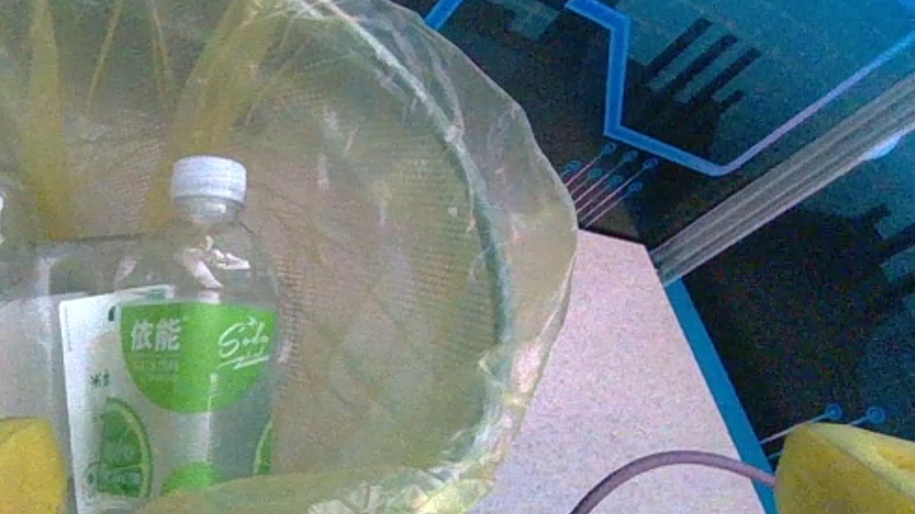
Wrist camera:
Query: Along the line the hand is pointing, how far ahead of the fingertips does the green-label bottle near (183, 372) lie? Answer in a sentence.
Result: The fingertips would draw even with the green-label bottle near (183, 372) after a forward move of 5.6in.
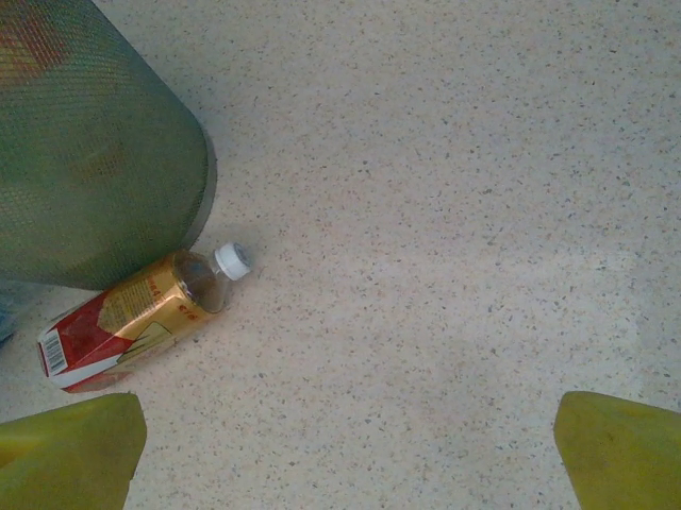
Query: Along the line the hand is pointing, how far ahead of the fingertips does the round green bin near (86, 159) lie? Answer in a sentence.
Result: The fingertips would draw even with the round green bin near (86, 159) after a forward move of 7.4in.
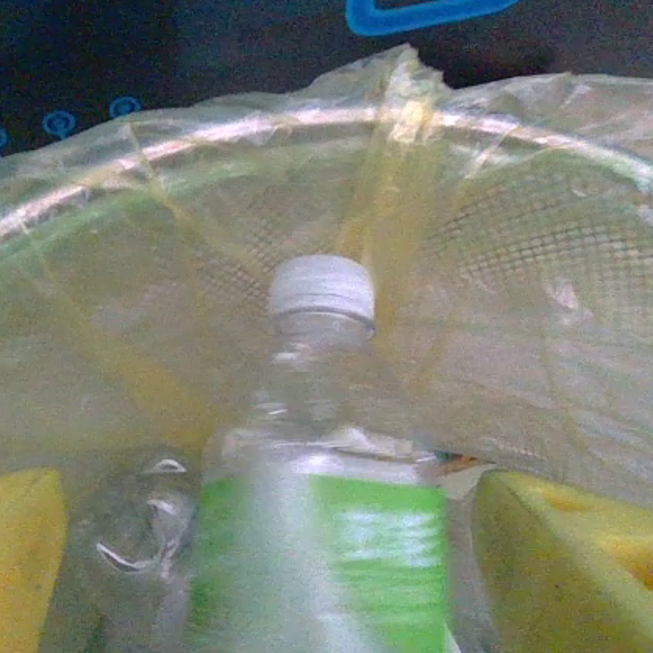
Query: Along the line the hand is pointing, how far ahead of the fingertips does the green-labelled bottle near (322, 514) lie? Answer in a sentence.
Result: The fingertips would draw even with the green-labelled bottle near (322, 514) after a forward move of 0.4in.
